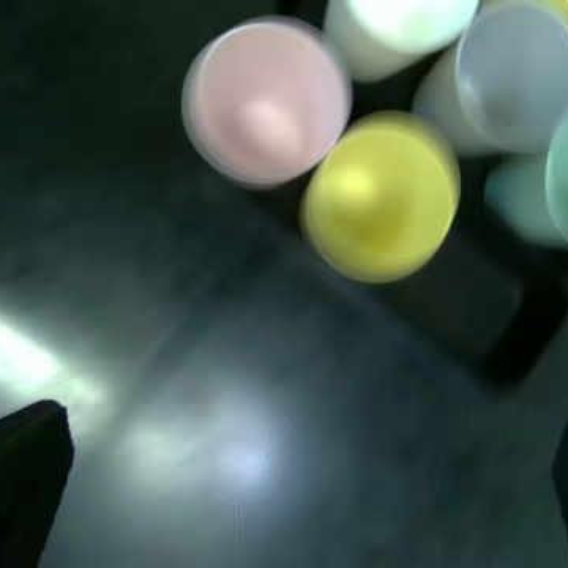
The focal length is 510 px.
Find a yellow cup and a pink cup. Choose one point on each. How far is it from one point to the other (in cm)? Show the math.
Yellow cup: at (382, 191), depth ≈ 28.4 cm
Pink cup: at (267, 85), depth ≈ 26.3 cm
Offset in the image plane ≈ 8.1 cm
Depth offset = 28.4 - 26.3 = 2.1 cm
Total distance = √(offset in the image plane² + depth offset²) = √(8.1² + 2.1²) = 8.4 cm
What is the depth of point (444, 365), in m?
0.355
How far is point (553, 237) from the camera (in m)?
0.284
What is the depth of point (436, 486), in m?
0.357
